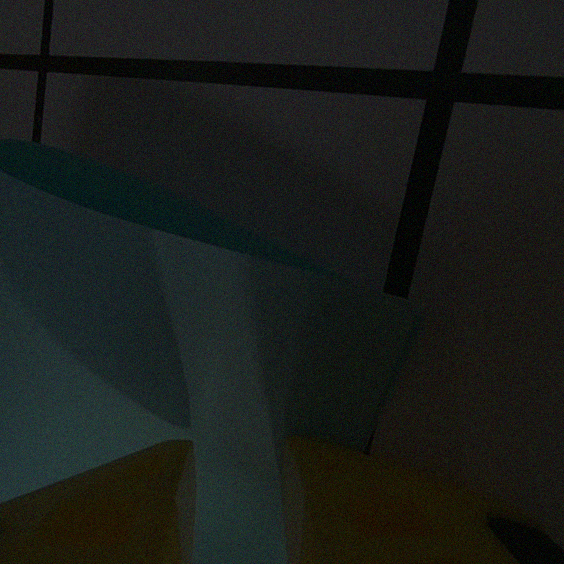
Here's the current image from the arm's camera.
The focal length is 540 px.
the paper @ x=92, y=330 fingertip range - 4 centimeters
